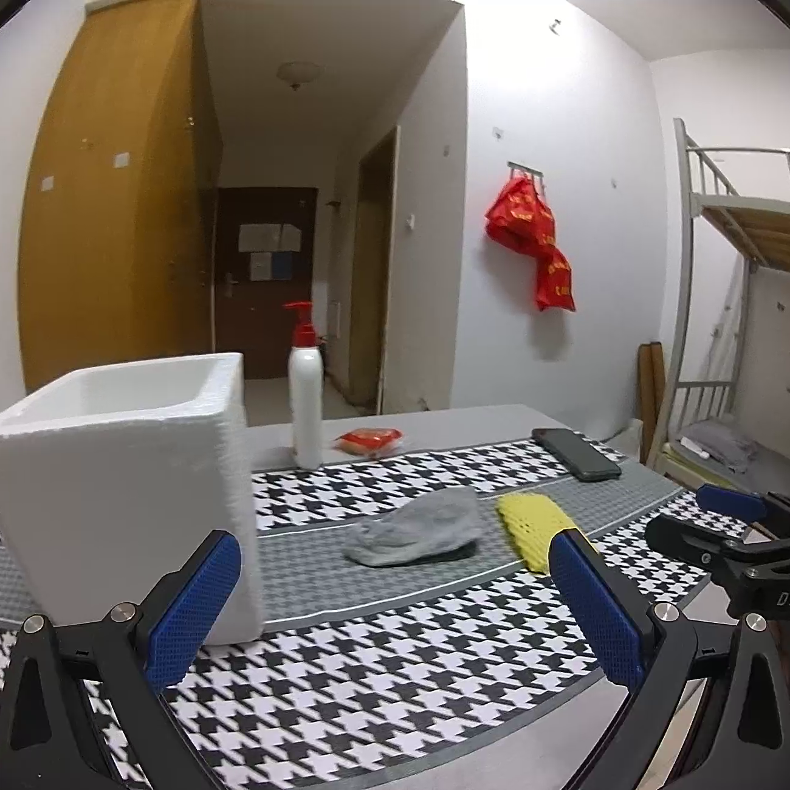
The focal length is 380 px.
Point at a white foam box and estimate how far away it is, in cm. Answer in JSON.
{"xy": [118, 499], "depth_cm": 14.7}
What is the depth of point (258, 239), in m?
3.308
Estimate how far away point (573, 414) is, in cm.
188.0
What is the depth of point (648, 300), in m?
1.850
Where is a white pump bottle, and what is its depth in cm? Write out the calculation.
Position in the image: (306, 395)
Edge pixels: (302, 301), (311, 470)
Size in the image = sqrt((311 - 302)**2 + (470 - 301)**2) = 169 px
Physical size ~ 20.0 cm
Depth = focal length * physical size / size in the image = 380 * 20.0 / 169 = 45.0 cm
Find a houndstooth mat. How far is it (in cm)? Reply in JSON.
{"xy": [367, 669], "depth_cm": 20.0}
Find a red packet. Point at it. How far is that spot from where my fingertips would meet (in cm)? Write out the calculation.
Where the fingertips would meet: pixel (393, 520), depth ~ 13.1 cm
Red packet: pixel (370, 441), depth ~ 49.3 cm
Ahead = object depth - fingertip depth = 49.3 - 13.1 = 36.2 cm
Right of the fingertips ~ -3.1 cm
Down from the fingertips ~ -1.0 cm
Total distance = sqrt(ahead**2 + right**2 + down**2) = sqrt(36.2**2 + (-3.1)**2 + (-1.0)**2) = 36.3 cm
